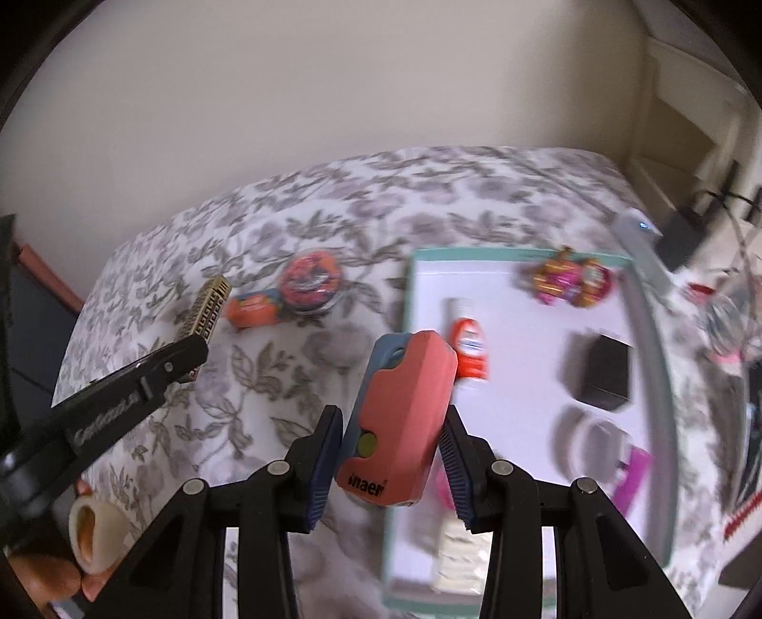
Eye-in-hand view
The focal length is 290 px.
1. Would the coral-and-blue utility knife go between two walls 5 cm apart?
Yes
2. Where along the depth axis is the coral-and-blue utility knife, counting from the camera? Answer in a sentence.
Its depth is about 10.0 cm.
